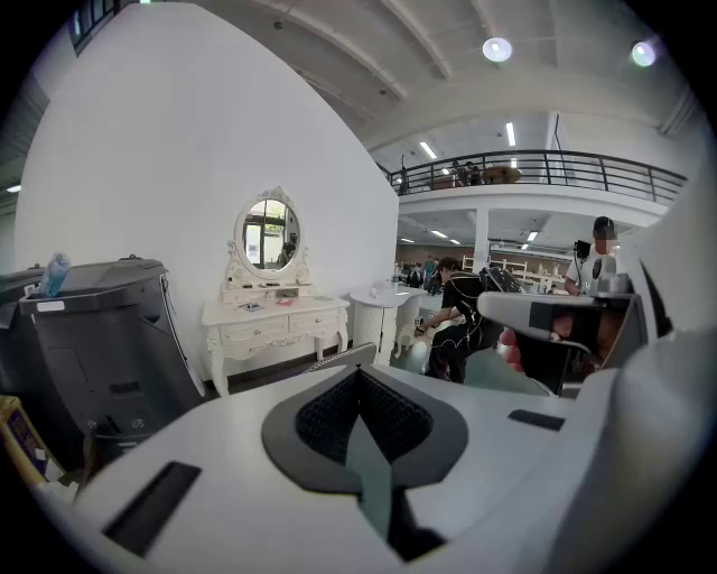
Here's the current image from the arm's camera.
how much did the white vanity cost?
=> I can't tell its price from the photo.
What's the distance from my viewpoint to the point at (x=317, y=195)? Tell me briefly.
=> Roughly 1.38m.
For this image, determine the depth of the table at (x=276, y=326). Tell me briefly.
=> Close to 0.93m.
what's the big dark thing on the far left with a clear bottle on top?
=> It looks like a large dark grey plastic wheelie bin with a lid.
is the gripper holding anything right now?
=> No, nothing visible
